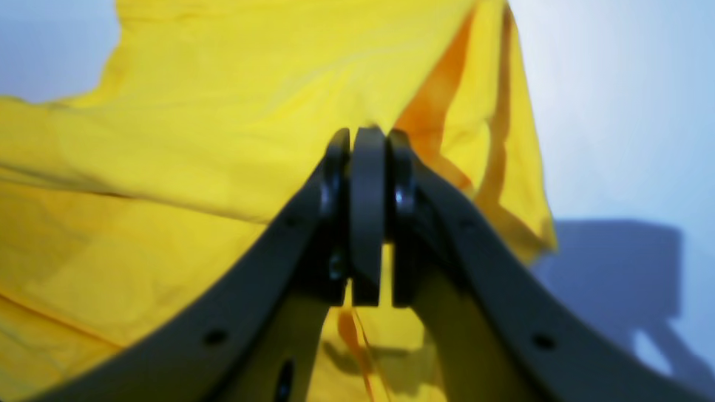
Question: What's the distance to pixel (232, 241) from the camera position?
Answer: 21 cm.

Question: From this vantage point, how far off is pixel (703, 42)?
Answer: 13 cm.

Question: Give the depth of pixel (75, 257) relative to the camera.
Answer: 25 cm.

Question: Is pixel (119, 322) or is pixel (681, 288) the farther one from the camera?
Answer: Pixel (119, 322).

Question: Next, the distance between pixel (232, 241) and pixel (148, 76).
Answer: 10 cm.

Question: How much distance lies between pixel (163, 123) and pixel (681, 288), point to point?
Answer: 24 cm.

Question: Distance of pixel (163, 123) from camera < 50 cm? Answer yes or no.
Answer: Yes.

